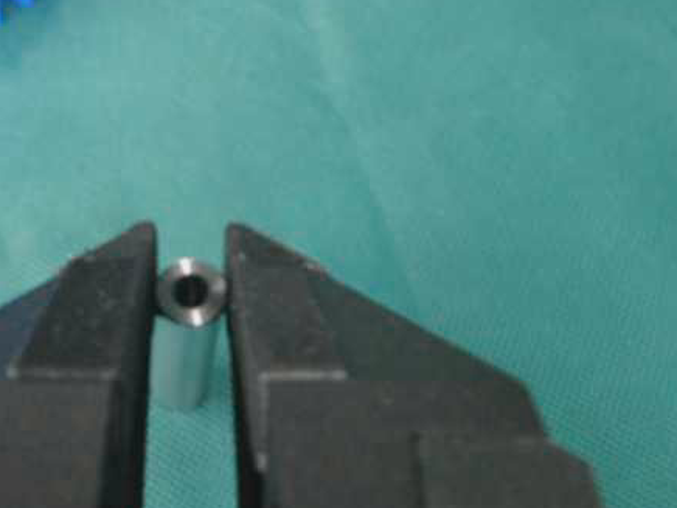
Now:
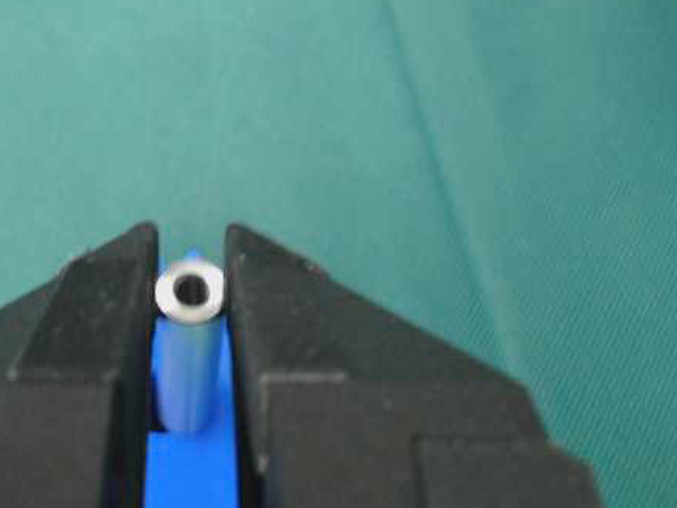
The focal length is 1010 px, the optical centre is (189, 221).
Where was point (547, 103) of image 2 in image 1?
out of view
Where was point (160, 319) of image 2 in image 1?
moved
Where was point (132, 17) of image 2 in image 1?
out of view
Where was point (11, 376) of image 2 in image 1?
on the gripper
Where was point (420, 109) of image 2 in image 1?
out of view
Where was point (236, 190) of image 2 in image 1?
out of view
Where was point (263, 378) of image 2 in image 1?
on the gripper
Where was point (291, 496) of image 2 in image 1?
on the gripper
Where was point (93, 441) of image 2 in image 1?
on the gripper
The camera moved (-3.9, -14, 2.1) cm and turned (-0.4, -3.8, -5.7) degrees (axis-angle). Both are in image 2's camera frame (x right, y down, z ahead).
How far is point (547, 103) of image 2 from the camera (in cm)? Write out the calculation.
In image 1: out of view, so can't triangulate
Depth by eye ~ 28.6 cm
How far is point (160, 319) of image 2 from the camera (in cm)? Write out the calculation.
In image 1: it moved, so can't triangulate
Depth by eye ~ 14.0 cm
